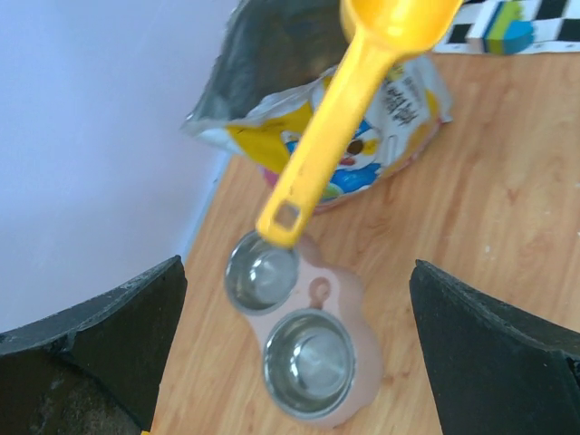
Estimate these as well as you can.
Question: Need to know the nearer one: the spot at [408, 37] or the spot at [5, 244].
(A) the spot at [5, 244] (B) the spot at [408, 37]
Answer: (B) the spot at [408, 37]

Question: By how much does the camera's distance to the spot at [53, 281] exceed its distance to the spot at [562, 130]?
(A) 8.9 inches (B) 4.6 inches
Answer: (B) 4.6 inches

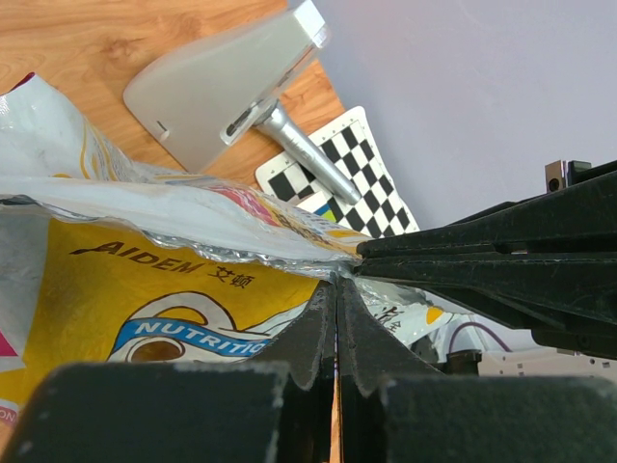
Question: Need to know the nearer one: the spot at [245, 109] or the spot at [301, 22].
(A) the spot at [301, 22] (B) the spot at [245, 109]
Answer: (A) the spot at [301, 22]

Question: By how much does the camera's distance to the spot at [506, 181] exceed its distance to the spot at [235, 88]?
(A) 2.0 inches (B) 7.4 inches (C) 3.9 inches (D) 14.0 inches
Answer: (D) 14.0 inches

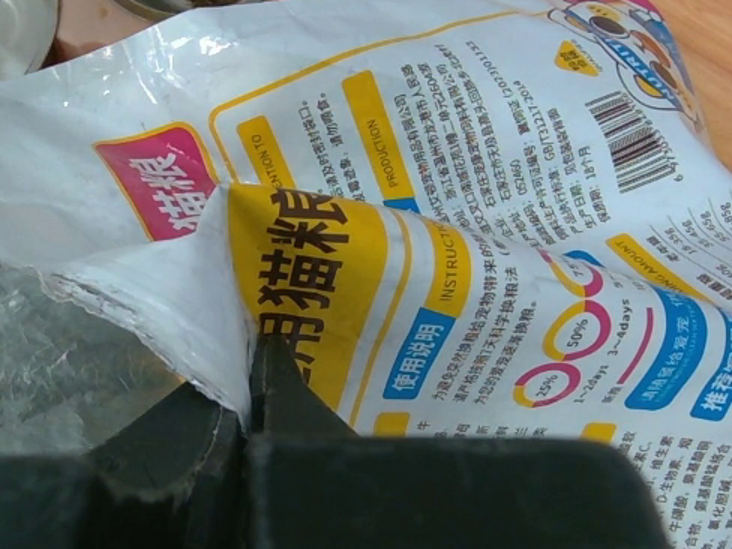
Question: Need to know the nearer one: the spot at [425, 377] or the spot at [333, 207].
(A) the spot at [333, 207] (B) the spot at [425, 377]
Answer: (A) the spot at [333, 207]

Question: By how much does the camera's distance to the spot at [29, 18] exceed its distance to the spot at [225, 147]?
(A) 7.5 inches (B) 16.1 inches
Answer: (A) 7.5 inches

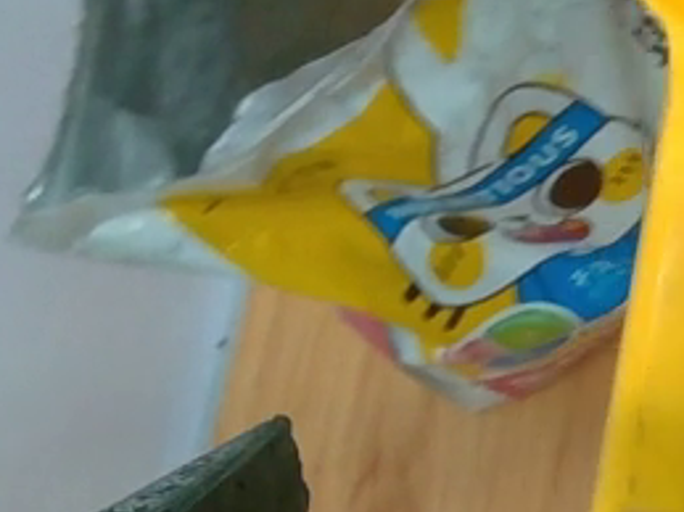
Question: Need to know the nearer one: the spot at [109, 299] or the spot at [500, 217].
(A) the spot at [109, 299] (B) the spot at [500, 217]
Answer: (B) the spot at [500, 217]

